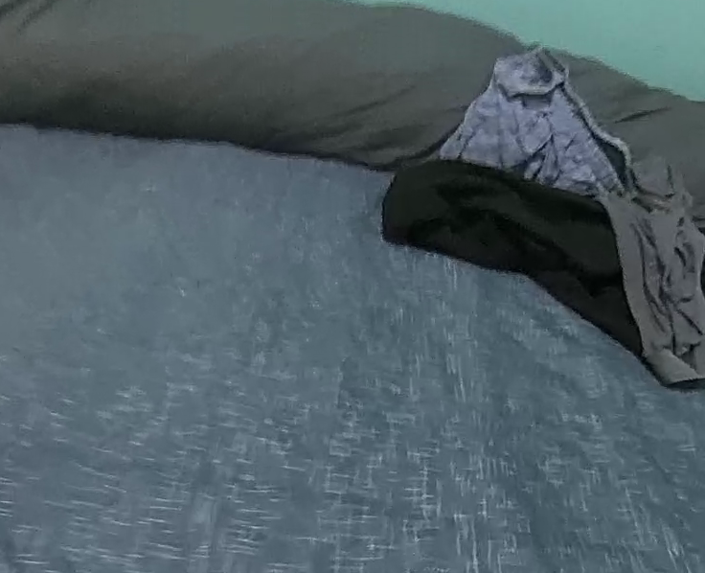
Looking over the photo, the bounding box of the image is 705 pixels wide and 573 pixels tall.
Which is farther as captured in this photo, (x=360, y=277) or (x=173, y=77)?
(x=173, y=77)

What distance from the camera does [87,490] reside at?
28.1cm

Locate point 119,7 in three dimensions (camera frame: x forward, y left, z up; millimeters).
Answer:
(711, 327, 399)

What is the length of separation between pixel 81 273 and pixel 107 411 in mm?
162

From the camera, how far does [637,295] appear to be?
52.1 cm

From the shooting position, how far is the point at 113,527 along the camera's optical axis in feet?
0.869

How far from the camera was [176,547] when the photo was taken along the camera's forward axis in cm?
26.2

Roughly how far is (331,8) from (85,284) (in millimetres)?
502

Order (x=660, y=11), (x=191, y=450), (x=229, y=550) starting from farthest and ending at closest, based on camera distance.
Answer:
(x=660, y=11) > (x=191, y=450) > (x=229, y=550)

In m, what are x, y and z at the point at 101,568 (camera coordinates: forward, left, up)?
(0.243, 0.126, -0.124)

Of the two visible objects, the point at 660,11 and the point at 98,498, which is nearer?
the point at 98,498

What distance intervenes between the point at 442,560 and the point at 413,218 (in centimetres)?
34.5

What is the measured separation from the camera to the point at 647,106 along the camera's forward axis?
2.457 ft

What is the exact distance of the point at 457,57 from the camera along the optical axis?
69.6 centimetres

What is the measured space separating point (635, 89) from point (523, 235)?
42.0 centimetres

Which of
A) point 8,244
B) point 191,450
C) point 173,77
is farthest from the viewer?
point 173,77

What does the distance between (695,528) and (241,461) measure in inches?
11.59

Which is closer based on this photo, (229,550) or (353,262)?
(229,550)

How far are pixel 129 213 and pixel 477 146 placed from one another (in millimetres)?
380

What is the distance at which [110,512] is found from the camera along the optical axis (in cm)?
27.2

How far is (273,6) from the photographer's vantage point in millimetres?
725

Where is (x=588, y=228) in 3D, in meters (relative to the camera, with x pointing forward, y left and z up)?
(0.564, -0.231, 0.066)

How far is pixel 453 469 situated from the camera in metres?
0.336
